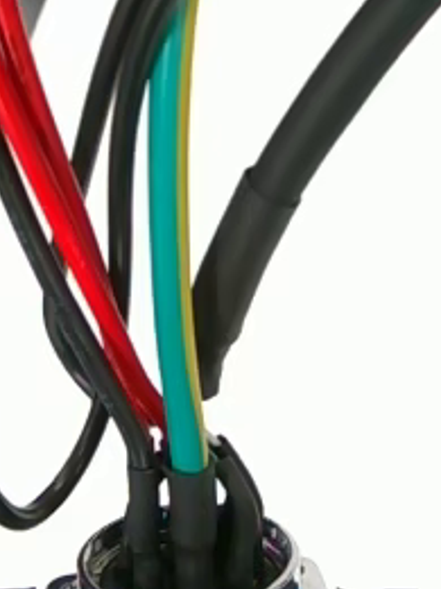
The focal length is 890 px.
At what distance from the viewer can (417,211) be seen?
0.405 meters

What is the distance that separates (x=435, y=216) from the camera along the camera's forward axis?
40.3cm

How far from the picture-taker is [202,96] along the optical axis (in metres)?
0.440

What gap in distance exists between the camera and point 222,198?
426 millimetres

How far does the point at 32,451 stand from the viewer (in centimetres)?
42.1

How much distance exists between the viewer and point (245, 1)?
0.447m

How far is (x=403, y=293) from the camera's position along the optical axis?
0.399 metres

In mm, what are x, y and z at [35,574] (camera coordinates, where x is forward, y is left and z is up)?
(408, 83, -125)

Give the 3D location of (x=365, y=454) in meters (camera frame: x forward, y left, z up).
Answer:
(0.388, -0.062, -0.068)

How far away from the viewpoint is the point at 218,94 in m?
0.439

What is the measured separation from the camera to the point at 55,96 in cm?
46.0

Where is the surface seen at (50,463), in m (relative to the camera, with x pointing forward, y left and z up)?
(0.418, 0.079, -0.077)

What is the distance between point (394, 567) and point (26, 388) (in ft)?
0.609
